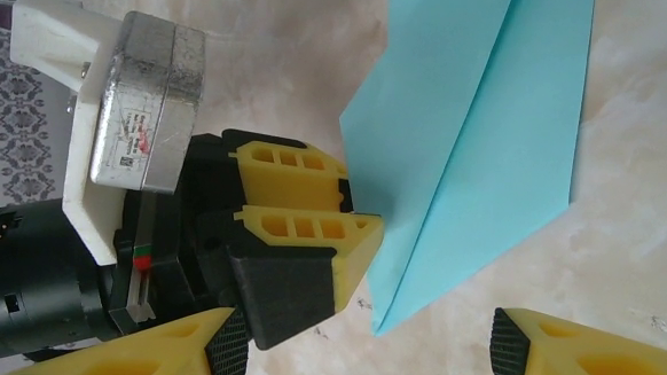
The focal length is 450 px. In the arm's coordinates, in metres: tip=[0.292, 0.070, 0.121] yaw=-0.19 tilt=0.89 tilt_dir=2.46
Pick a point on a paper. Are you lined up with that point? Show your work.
Paper: pixel (460, 197)
Where the gripper would land if lowered vertically: (587, 238)
Offset right in the image ~ -0.057 m
Offset up in the image ~ 0.008 m
Image right, in the arm's axes = (cos(yaw), sin(yaw)) = (cos(-0.19), sin(-0.19)) = (0.982, -0.189)
Image up, in the arm's axes = (-sin(yaw), cos(yaw)) = (0.189, 0.982)
Move = offset right * image right + offset up * image up = -0.057 * (0.982, -0.189) + 0.008 * (0.189, 0.982) = (-0.054, 0.019) m
New position = tip + move = (0.292, 0.070) + (-0.054, 0.019) = (0.238, 0.089) m
Distance to move = sqrt((-0.054)**2 + 0.019**2) = 0.057 m
Lined up (within 0.02 m)? 0.057 >= 0.02, so no
